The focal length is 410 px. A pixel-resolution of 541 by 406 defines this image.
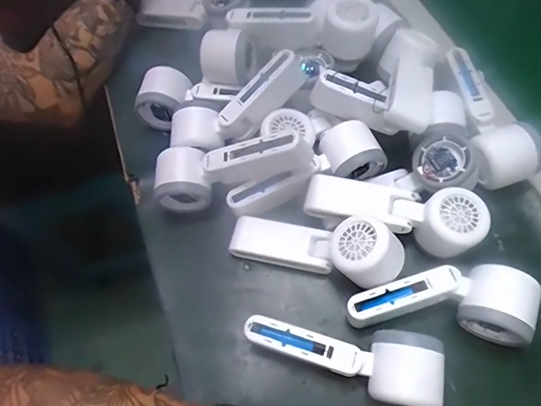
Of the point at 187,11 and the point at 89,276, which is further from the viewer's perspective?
the point at 89,276

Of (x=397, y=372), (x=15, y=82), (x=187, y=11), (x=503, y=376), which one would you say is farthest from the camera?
(x=187, y=11)

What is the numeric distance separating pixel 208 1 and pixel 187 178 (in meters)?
0.25

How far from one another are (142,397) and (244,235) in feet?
0.53

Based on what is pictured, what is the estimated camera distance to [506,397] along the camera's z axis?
345 mm

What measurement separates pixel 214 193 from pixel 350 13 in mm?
239

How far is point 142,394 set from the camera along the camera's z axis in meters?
0.32

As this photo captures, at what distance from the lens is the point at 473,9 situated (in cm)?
75.2

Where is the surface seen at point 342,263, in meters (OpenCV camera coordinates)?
(0.064, 0.053, 0.354)

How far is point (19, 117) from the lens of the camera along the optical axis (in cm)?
47.6

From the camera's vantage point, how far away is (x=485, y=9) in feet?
2.44

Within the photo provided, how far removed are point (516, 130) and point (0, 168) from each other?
2.249ft

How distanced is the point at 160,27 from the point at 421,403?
1.687 feet

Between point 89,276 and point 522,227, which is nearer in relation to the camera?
point 522,227

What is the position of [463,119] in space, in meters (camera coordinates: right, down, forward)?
(0.202, -0.087, 0.420)

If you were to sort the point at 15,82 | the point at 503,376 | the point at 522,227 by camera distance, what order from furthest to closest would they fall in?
the point at 15,82 > the point at 522,227 > the point at 503,376

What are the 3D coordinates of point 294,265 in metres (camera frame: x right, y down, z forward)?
(0.024, 0.061, 0.396)

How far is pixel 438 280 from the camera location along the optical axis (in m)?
0.35

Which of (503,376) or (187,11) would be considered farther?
(187,11)

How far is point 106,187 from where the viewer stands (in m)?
0.78

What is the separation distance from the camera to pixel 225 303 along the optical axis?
40.0 centimetres

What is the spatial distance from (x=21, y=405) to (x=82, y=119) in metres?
0.36

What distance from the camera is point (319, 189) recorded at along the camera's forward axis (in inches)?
15.49
